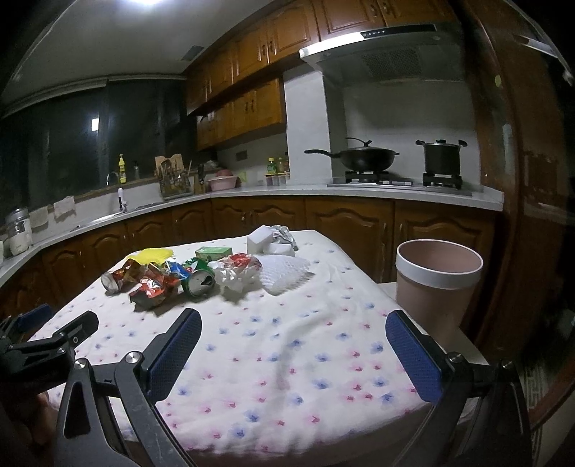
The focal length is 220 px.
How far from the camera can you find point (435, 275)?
322 mm

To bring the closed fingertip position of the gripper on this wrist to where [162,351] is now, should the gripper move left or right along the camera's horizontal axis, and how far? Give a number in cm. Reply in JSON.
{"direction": "left", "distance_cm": 5.2}

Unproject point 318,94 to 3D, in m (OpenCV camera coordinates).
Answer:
(0.168, -0.973, 1.165)

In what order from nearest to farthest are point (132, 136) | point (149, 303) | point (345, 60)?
1. point (149, 303)
2. point (345, 60)
3. point (132, 136)

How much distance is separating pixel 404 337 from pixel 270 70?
172.5 cm

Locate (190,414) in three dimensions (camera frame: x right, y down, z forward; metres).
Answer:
(-0.094, 0.155, 0.144)

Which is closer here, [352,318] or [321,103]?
[352,318]

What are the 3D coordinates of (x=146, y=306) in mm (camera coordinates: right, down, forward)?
(-251, 103, 311)

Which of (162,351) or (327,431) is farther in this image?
(327,431)

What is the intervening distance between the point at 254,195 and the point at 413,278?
3.783 feet

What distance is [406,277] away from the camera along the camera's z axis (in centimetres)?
38.2

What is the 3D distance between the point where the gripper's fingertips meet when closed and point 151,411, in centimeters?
9.9

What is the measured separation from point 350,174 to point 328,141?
287 millimetres

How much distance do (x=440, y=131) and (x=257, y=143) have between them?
61.94 inches

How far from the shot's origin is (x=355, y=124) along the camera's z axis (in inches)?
52.53

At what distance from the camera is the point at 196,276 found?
346 millimetres

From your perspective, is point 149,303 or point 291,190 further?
point 291,190

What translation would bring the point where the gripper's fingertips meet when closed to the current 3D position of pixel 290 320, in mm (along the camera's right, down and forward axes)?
(-3, 63, 157)

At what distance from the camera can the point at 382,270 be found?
95.0 cm

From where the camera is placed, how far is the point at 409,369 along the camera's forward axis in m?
0.077

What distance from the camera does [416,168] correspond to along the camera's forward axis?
1.176 m

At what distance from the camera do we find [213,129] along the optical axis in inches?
72.89

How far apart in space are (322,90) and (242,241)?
3.726 feet

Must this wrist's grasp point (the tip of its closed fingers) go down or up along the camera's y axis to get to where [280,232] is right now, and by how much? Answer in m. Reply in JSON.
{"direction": "up", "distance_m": 0.071}

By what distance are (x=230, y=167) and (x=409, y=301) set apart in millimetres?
2271

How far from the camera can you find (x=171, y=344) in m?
0.075

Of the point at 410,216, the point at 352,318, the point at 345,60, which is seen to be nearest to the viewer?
the point at 352,318
